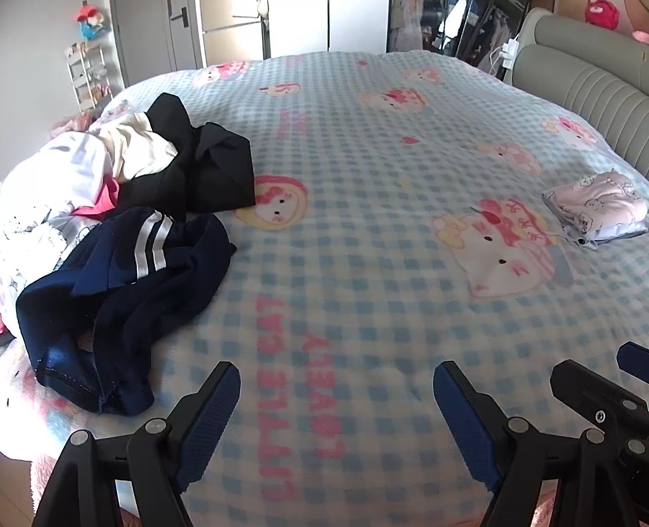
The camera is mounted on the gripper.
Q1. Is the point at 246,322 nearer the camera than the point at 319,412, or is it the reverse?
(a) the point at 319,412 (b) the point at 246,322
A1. (a)

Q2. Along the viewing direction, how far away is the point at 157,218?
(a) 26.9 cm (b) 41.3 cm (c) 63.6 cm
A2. (a)

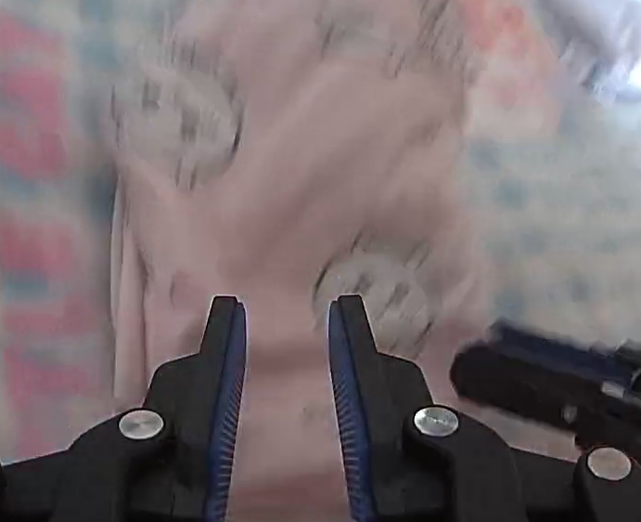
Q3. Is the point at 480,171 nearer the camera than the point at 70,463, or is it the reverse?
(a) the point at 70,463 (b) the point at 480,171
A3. (a)

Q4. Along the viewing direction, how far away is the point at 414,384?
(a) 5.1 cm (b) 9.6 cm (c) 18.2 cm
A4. (b)

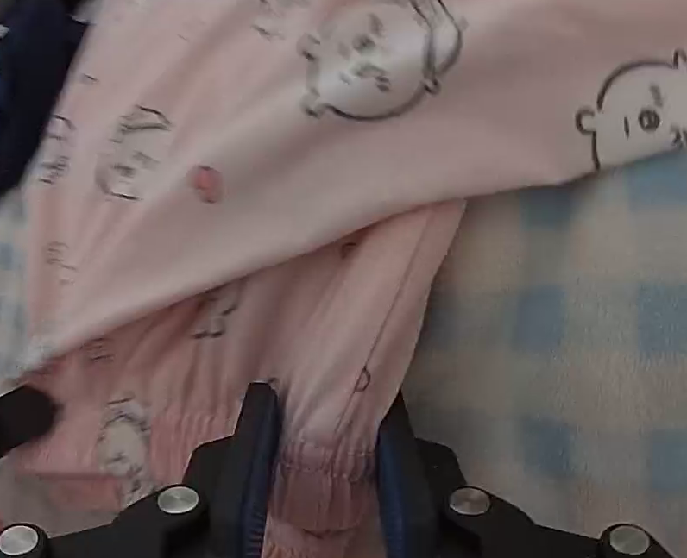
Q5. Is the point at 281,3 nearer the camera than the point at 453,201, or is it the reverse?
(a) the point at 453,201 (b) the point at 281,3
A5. (a)

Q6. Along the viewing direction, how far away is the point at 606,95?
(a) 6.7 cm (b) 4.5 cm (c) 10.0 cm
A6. (c)

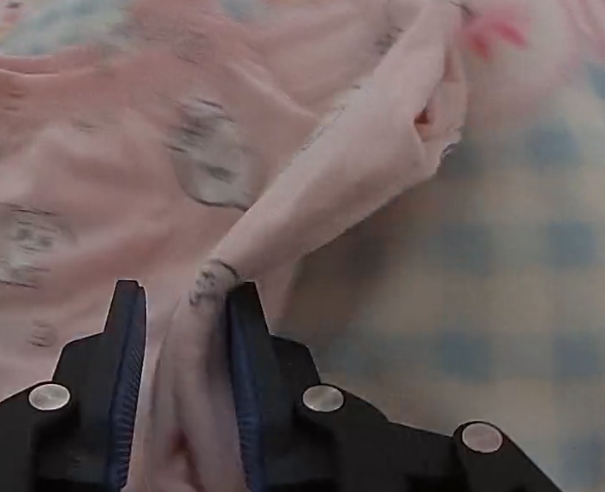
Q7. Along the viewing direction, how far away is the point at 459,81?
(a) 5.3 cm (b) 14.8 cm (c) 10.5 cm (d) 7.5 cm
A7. (b)

